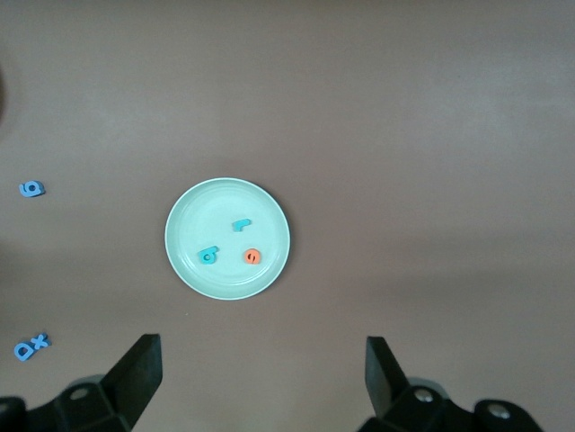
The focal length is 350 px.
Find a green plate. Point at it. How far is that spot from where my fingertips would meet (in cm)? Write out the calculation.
Where the fingertips would meet: pixel (266, 344), depth ≈ 16.4 cm
Green plate: pixel (202, 218), depth ≈ 56.8 cm
Forward = object depth - fingertip depth = 56.8 - 16.4 = 40.4 cm
Right of the fingertips ≈ -13.2 cm
Down from the fingertips ≈ -5.8 cm
Total distance = √(forward² + right² + down²) = √(40.4² + (-13.2)² + (-5.8)²) = 42.9 cm
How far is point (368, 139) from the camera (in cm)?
55.2
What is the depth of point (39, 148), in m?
0.560
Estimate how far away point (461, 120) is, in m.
0.546
